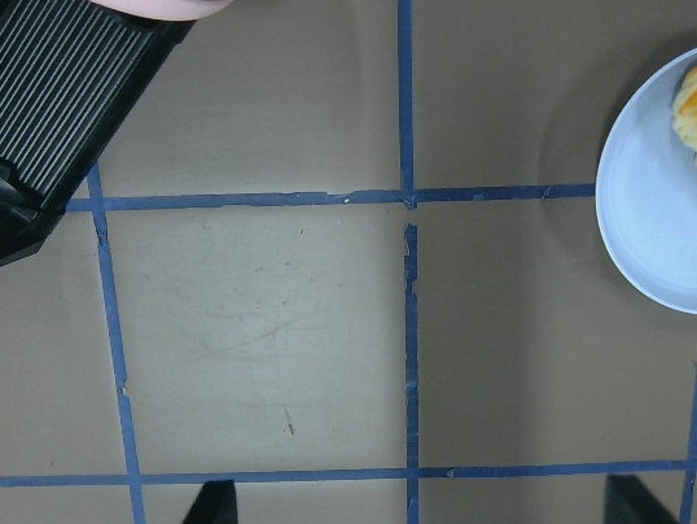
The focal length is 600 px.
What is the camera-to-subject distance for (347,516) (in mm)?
521

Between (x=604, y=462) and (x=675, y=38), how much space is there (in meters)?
0.341

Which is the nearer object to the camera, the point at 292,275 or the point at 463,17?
the point at 463,17

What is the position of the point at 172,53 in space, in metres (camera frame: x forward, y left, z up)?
(0.440, 0.126, 0.149)

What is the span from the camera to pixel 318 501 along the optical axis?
51.9 cm

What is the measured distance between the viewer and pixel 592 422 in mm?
495

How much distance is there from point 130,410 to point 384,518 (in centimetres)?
23.6

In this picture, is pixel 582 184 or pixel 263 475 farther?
pixel 263 475

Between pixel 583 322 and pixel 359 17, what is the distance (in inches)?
11.42

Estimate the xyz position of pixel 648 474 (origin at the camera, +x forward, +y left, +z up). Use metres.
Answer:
(0.504, -0.258, -0.182)

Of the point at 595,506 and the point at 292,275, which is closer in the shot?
the point at 292,275

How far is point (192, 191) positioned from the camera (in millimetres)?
463

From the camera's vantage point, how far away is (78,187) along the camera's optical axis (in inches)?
18.22

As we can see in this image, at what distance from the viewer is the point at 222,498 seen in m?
0.135

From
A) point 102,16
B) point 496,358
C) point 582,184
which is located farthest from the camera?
point 496,358

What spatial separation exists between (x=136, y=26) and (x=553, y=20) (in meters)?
0.291

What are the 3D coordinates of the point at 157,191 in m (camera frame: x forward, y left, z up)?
(0.463, 0.145, 0.054)

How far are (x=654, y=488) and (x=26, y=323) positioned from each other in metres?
0.544

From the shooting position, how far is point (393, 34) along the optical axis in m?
0.433

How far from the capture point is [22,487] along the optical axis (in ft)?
1.719

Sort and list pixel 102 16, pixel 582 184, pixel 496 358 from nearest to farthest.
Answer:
pixel 102 16, pixel 582 184, pixel 496 358

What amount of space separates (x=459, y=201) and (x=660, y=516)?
1.161 feet

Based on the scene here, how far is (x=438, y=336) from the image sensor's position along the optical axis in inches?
19.01
